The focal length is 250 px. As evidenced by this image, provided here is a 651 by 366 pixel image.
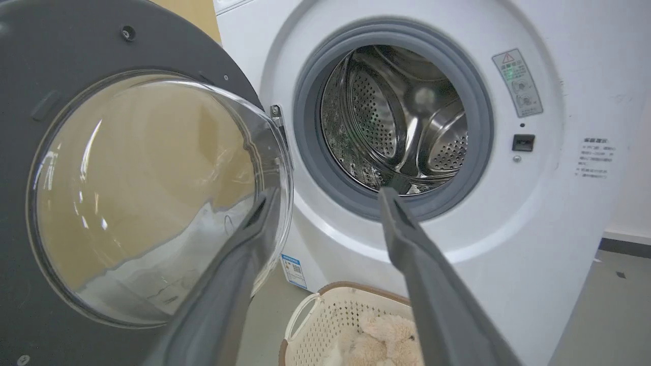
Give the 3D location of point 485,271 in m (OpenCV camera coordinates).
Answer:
(0.254, 0.143, 0.388)

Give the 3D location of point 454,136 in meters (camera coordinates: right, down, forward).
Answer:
(0.365, -0.124, 0.696)

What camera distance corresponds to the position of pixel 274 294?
769mm

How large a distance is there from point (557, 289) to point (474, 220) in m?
0.142

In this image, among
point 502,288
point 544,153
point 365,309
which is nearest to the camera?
point 544,153

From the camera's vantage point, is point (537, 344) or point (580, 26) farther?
point (537, 344)

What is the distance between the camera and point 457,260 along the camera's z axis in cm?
40.9

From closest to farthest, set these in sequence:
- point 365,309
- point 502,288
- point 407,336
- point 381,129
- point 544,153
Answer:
1. point 544,153
2. point 502,288
3. point 407,336
4. point 365,309
5. point 381,129

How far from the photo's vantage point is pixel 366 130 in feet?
2.737

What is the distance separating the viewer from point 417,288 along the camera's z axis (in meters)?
0.073

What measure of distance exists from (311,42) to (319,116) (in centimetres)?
13.4

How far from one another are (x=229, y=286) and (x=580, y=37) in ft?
1.181

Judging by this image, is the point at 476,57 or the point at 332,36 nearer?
the point at 476,57

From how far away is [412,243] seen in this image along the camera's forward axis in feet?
0.263

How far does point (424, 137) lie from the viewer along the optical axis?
737 mm

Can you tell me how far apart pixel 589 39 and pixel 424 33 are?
164mm

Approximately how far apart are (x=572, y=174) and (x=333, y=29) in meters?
0.371

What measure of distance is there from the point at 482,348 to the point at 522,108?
0.336m

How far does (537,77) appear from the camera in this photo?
0.271 metres

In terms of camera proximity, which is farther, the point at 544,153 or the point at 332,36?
the point at 332,36

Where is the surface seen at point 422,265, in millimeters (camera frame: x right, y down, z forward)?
(29, 25, 74)

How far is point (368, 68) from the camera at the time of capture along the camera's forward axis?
29.48 inches

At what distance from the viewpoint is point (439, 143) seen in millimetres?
724
